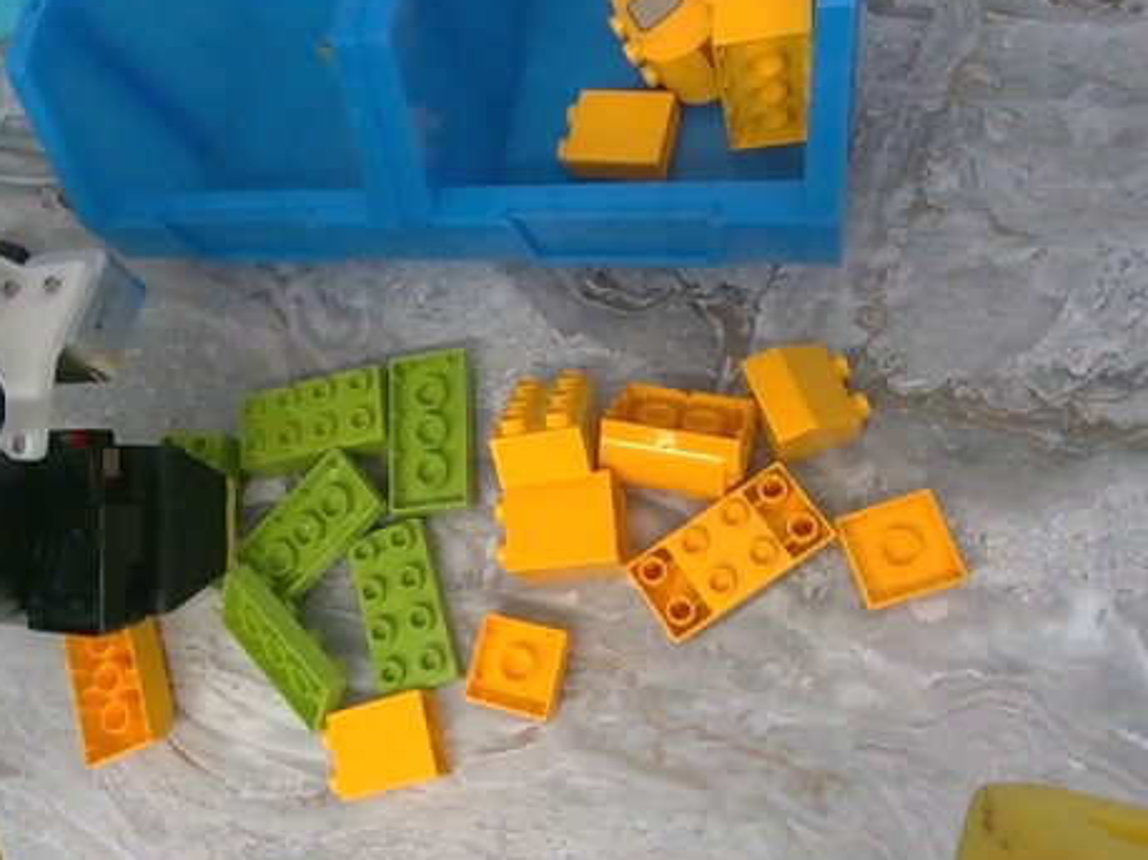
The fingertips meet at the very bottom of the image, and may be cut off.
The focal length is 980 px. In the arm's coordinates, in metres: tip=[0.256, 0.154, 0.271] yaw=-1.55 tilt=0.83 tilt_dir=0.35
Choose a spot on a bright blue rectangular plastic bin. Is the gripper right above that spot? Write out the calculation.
Bright blue rectangular plastic bin: at (191, 119)
Where the gripper would land: (742, 812)
Error right in the image ~ -0.215 m
Error up in the image ~ 0.308 m
Image right, in the arm's axes = (cos(yaw), sin(yaw)) = (cos(-1.55), sin(-1.55)) = (0.021, -1.000)
Image up, in the arm's axes = (-sin(yaw), cos(yaw)) = (1.000, 0.021)
Move = error right * image right + error up * image up = -0.215 * (0.021, -1.000) + 0.308 * (1.000, 0.021) = (0.303, 0.221) m
Target = tip + move = (0.256, 0.154) + (0.303, 0.221) = (0.559, 0.375) m
Distance to move = sqrt(0.303**2 + 0.221**2) = 0.375 m
Lined up (within 0.02 m)? 0.375 >= 0.02, so no
